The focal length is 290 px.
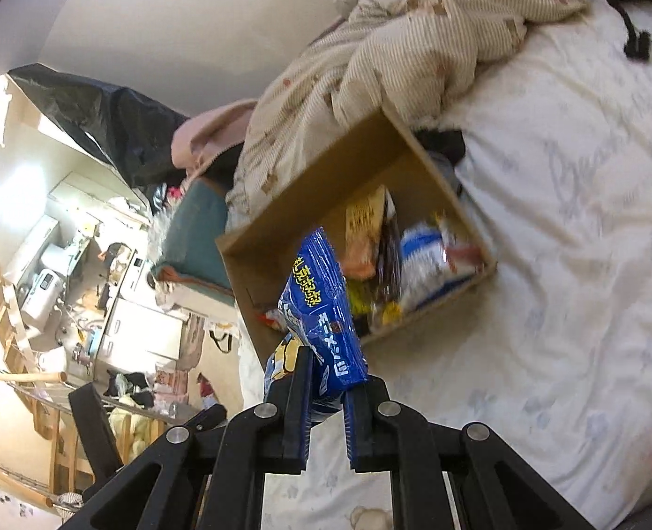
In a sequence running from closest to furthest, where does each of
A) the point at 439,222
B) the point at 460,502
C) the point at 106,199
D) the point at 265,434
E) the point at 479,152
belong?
the point at 460,502 → the point at 265,434 → the point at 439,222 → the point at 479,152 → the point at 106,199

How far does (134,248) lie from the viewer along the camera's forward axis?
8.897 feet

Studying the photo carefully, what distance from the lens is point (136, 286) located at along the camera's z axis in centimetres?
250.5

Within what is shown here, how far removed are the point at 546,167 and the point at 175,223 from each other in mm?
834

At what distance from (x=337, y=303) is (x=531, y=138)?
0.331 m

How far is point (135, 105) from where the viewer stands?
0.885m

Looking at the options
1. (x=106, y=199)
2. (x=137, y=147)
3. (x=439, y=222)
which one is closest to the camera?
(x=439, y=222)

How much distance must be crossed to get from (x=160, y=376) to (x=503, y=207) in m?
2.559

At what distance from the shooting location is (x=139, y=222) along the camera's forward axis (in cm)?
279.4

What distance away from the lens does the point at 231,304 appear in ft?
2.548

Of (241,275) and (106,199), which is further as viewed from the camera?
(106,199)

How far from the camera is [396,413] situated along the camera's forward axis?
0.074 meters

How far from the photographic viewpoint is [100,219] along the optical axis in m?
2.503

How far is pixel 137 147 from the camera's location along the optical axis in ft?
3.100

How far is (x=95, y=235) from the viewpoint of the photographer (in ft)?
8.099

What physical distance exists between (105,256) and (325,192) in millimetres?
3308

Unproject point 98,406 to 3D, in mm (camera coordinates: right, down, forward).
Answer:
(-204, 122, 173)

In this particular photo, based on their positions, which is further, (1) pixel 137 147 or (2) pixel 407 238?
(1) pixel 137 147

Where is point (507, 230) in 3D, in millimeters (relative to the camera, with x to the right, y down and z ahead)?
(191, -39, 259)

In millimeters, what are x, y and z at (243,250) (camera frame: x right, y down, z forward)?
(-117, -21, 395)

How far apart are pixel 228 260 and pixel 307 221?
0.122 meters

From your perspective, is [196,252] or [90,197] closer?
[196,252]

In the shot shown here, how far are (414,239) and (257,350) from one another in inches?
8.91
